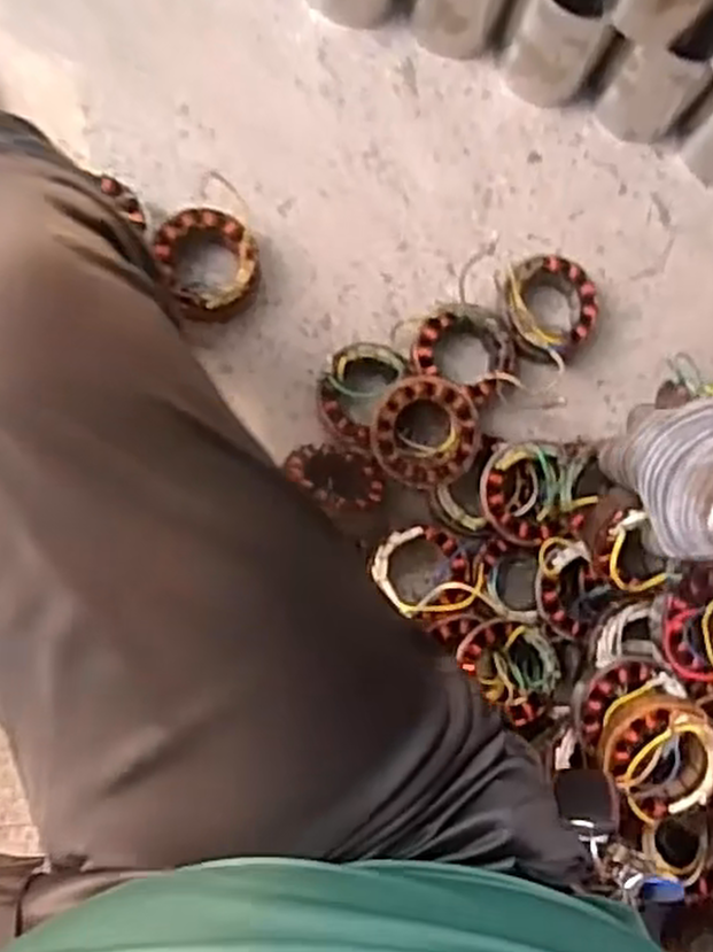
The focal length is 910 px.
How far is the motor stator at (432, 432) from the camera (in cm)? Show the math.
Opposite edges: (418, 372), (418, 490)
Actual size ≈ 9.6 cm
Size in pixels = 490 - 372 = 118 px
Distance from the camera = focal length · actual size / size in pixels = 910 · 9.6 / 118 = 74.0 cm
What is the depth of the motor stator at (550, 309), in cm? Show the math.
Opposite edges: (555, 254), (556, 366)
Actual size ≈ 9.9 cm
Size in pixels = √((556 - 555)² + (366 - 254)²) = 112 px
Distance from the camera = focal length · actual size / size in pixels = 910 · 9.9 / 112 = 80.4 cm
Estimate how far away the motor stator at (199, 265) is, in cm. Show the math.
Opposite edges: (206, 207), (206, 324)
Actual size ≈ 9.7 cm
Size in pixels = 324 - 207 = 117 px
Distance from the camera = focal length · actual size / size in pixels = 910 · 9.7 / 117 = 75.4 cm
